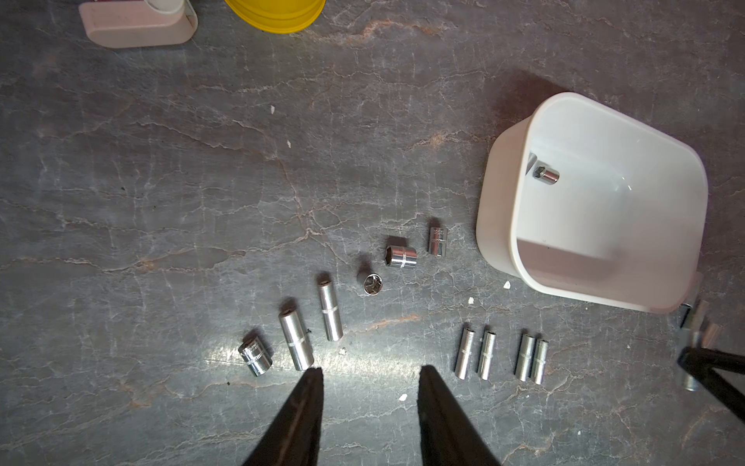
**Question:** fingertips—the box near column 496, row 202 distance (cm)? A rough figure will do. Say it as you would aloud.
**Answer:** Twenty centimetres

